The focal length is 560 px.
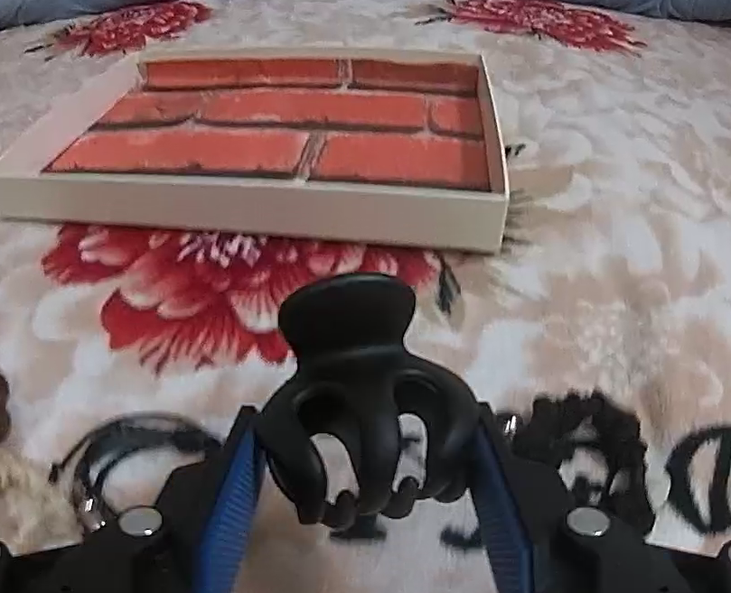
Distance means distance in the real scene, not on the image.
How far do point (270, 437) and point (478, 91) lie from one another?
1.353 feet

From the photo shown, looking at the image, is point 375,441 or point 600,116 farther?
point 600,116

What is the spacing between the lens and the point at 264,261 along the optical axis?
11.51 inches

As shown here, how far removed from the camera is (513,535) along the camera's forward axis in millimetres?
77

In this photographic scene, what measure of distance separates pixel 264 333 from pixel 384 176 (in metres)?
0.144

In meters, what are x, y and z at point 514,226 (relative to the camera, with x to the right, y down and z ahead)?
(0.085, -0.040, 0.310)

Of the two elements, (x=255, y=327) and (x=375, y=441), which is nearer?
(x=375, y=441)

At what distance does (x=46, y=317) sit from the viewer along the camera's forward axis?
25.7 centimetres

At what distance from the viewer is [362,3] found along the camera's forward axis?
69.5 centimetres

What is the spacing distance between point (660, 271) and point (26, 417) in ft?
1.053

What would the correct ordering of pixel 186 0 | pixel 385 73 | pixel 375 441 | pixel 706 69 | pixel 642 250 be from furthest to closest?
pixel 186 0 > pixel 706 69 > pixel 385 73 > pixel 642 250 > pixel 375 441

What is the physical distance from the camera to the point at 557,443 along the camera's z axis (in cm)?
19.9

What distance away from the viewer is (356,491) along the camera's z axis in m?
0.113

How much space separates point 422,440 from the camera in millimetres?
117

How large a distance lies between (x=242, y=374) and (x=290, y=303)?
127mm

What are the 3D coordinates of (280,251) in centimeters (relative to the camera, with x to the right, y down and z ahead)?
(-4.6, -2.4, 29.9)

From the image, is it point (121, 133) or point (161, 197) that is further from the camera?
point (121, 133)

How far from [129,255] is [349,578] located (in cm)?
21.6

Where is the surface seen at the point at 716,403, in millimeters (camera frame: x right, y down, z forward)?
(151, 48, 204)

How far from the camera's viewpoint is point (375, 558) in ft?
0.558

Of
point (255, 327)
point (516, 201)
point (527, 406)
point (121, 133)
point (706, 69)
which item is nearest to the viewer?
point (527, 406)

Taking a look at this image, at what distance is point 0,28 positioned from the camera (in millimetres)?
831

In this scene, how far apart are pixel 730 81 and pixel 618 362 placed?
1.619ft
